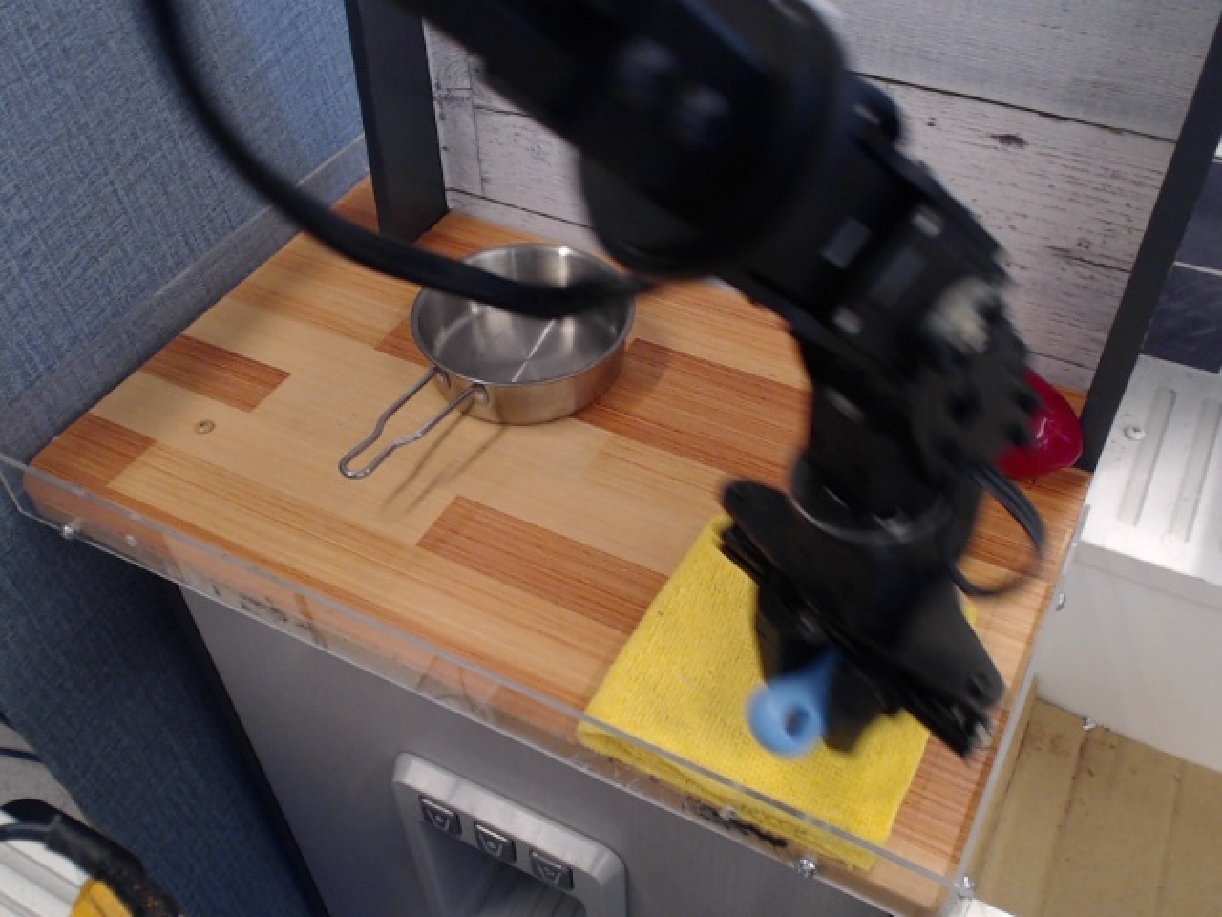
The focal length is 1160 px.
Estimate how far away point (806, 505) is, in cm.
29.0
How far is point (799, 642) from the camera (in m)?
0.361
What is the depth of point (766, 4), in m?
0.170
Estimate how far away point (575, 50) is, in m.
0.148
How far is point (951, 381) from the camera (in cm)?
24.2
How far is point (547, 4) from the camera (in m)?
0.143
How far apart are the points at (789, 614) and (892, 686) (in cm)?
3.8
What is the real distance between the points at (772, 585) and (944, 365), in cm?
12.6
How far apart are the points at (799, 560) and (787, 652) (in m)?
0.047
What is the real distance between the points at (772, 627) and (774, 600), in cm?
1.2
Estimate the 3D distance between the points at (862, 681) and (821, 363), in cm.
10.1
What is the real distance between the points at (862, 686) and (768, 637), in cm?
4.0
